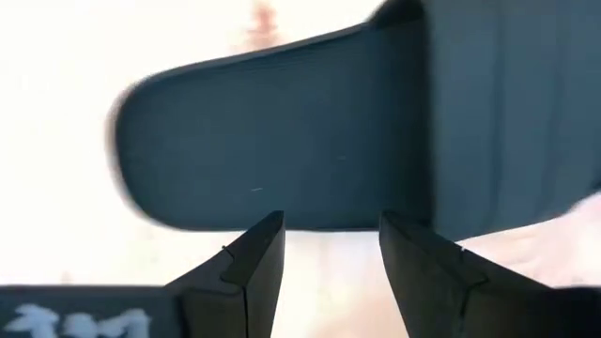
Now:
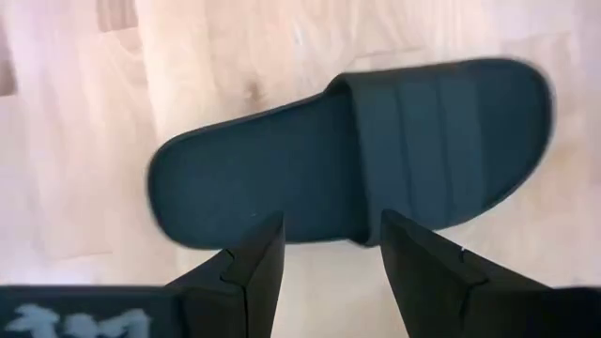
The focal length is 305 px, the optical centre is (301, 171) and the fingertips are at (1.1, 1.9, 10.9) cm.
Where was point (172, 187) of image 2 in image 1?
[148, 143]
